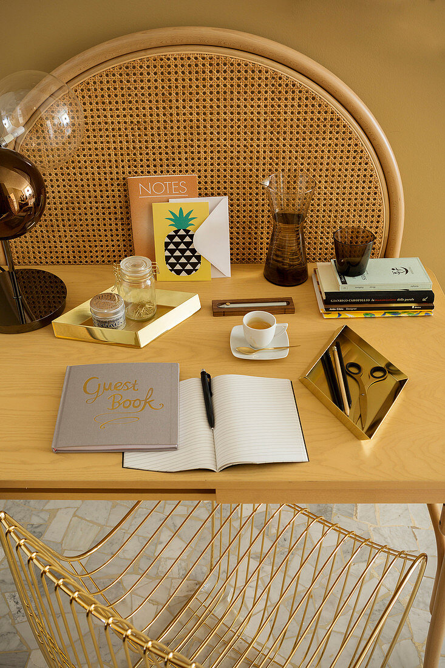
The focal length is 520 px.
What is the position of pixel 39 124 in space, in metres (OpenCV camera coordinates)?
(-0.38, -0.43, 1.08)

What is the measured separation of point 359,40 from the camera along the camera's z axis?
1107 mm

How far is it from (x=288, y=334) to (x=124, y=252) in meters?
0.49

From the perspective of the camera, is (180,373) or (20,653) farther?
(20,653)

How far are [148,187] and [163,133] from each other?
0.12m

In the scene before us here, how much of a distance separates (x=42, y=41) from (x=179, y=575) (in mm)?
1367

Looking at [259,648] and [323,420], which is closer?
[323,420]

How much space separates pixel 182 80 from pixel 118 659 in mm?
1343

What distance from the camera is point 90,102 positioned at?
113 cm

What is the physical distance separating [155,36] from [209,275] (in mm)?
512

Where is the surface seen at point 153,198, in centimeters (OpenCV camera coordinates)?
(-16, -31, 120)

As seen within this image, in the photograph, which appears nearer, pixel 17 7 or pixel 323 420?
pixel 323 420

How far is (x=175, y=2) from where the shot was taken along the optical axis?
1087 mm

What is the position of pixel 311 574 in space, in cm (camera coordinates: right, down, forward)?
(24, 66, 142)

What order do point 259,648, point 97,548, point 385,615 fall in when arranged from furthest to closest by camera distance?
point 259,648 > point 97,548 > point 385,615

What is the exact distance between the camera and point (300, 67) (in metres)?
1.09

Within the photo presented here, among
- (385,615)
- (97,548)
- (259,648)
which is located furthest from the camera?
(259,648)

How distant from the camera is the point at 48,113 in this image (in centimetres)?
106

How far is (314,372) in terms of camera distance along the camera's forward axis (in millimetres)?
953

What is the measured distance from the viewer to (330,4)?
1.07 meters

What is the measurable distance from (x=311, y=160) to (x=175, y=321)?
19.1 inches

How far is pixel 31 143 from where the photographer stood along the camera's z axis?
1.10 metres

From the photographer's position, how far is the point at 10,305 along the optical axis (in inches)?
43.4
